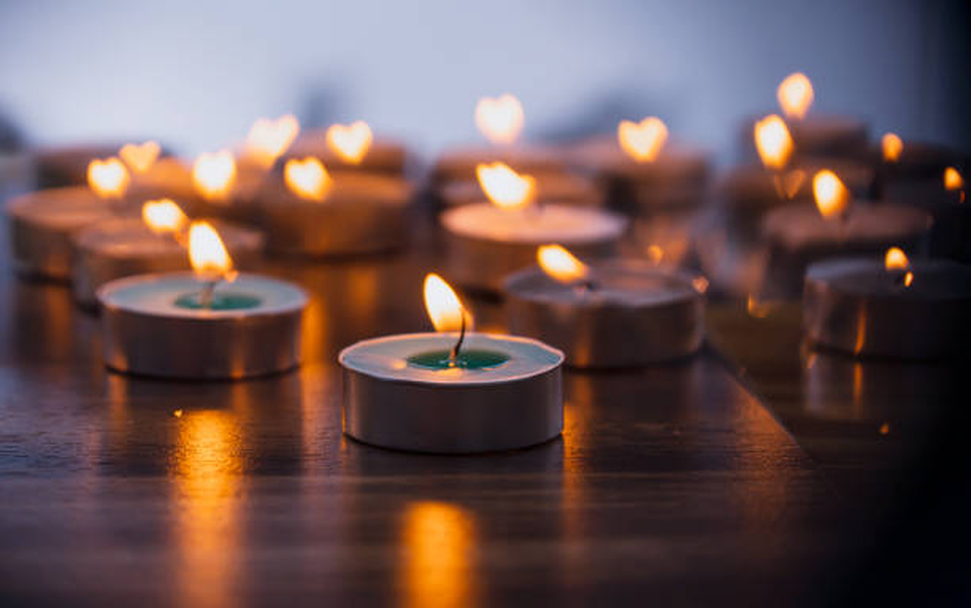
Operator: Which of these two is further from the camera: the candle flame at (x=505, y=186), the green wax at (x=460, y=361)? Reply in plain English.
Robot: Of the candle flame at (x=505, y=186) and the green wax at (x=460, y=361), the one with the larger depth is the candle flame.
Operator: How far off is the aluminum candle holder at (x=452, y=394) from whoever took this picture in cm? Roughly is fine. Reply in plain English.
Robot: The camera's distance to the aluminum candle holder at (x=452, y=394) comes out to 36 cm.
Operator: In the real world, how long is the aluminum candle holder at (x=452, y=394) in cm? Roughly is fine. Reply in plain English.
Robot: At full length, the aluminum candle holder at (x=452, y=394) measures close to 4 cm.
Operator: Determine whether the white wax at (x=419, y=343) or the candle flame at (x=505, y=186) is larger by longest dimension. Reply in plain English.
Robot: Of the white wax at (x=419, y=343) and the candle flame at (x=505, y=186), the one you would call bigger is the white wax.
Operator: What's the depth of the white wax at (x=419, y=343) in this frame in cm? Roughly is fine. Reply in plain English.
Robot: The white wax at (x=419, y=343) is at a depth of 39 cm.
